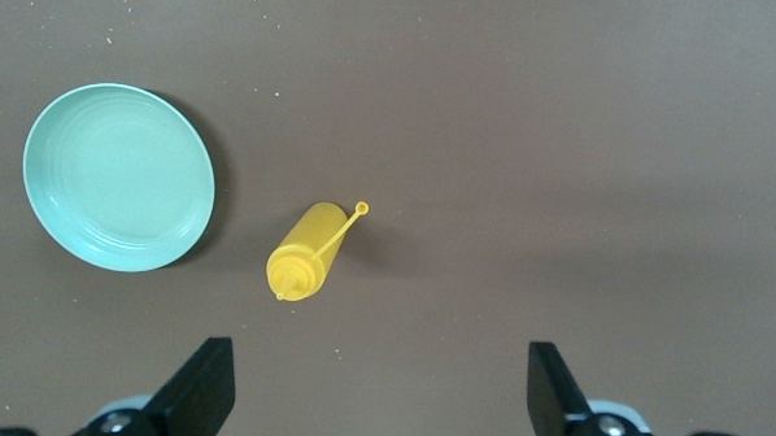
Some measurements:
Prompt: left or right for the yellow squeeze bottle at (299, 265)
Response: left

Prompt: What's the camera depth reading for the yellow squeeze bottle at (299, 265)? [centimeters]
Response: 39.1

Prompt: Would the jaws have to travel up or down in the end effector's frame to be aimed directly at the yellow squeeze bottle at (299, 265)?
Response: down

